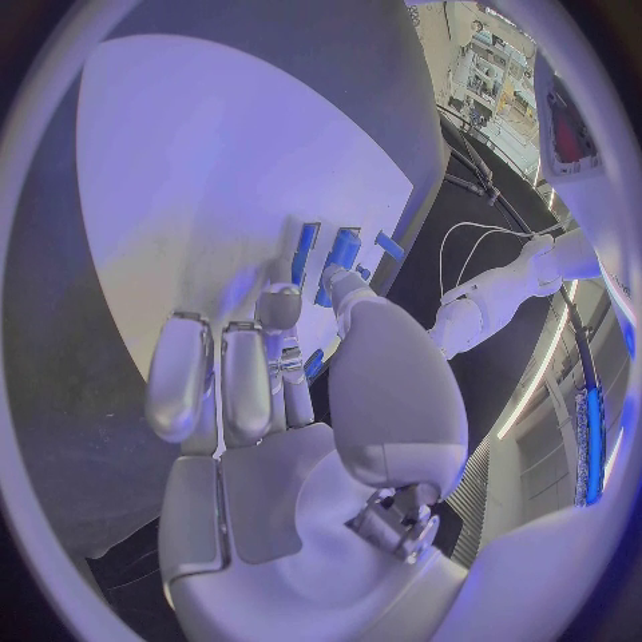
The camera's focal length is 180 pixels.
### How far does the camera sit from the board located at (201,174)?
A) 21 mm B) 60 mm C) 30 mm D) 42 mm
B)

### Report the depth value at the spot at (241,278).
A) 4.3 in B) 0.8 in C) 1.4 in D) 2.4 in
A)

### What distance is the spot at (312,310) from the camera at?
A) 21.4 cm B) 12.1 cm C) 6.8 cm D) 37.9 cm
A)

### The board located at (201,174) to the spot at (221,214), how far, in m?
0.020 m

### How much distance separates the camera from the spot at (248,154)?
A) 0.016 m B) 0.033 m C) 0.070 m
C)

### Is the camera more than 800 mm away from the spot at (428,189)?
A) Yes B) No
B)

